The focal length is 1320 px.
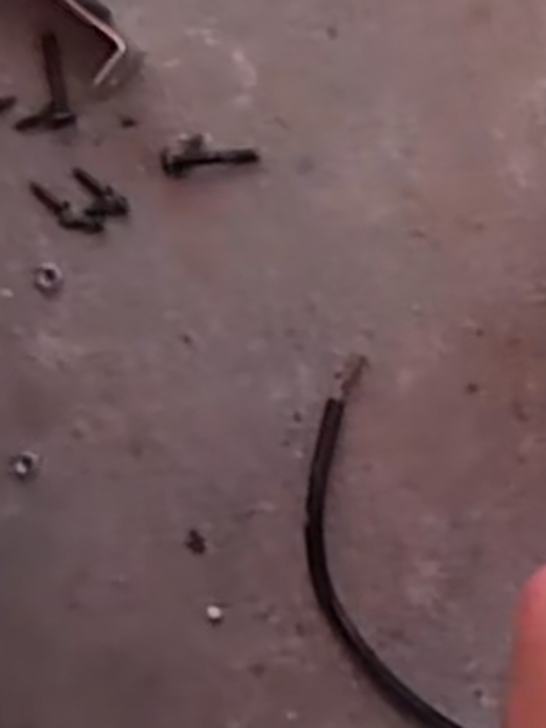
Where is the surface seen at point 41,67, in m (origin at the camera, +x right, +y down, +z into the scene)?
(-0.063, -0.081, 0.359)

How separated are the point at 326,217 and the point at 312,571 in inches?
3.89

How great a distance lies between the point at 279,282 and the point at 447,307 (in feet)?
0.15

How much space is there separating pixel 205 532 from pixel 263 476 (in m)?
0.02

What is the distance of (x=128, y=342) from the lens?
37.2 centimetres

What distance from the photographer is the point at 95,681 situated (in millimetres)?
385

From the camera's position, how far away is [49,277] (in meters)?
0.37

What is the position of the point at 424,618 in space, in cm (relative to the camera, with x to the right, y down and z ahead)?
(4.3, 7.1, 37.4)

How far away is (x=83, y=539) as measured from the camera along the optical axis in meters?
0.38

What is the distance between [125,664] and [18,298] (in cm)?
10.9

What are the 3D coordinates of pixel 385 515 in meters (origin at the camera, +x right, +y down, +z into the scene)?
(0.032, 0.042, 0.371)

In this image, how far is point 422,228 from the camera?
0.36m

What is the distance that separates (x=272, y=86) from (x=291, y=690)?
0.17 meters

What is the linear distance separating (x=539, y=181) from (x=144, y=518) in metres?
0.14

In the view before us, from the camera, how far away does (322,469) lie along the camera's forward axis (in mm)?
367

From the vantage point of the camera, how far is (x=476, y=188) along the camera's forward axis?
354 millimetres

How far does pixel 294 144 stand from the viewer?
35.7 cm

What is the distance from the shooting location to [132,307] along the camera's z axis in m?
0.37
